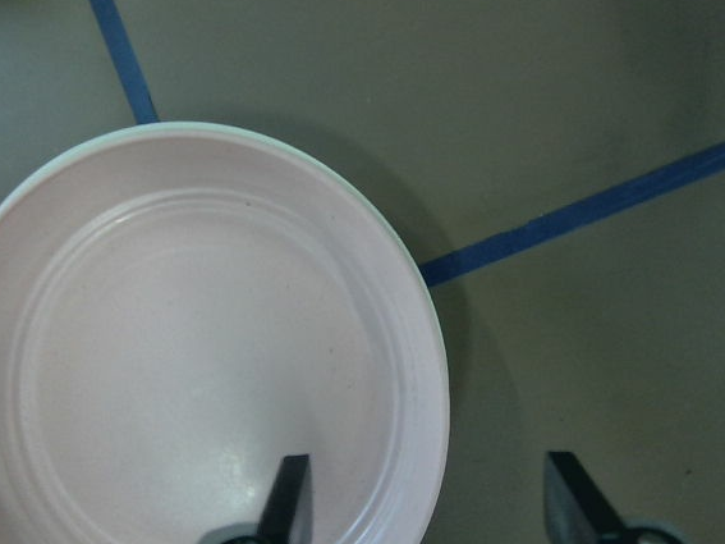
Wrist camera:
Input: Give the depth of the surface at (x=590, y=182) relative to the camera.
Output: 25.5 cm
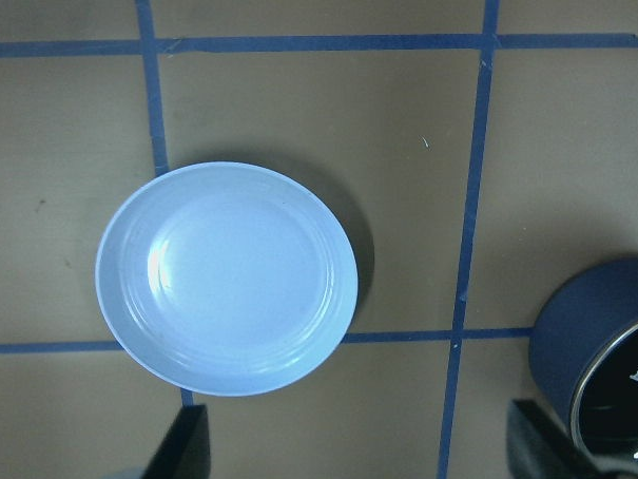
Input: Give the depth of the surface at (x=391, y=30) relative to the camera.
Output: 34.1 cm
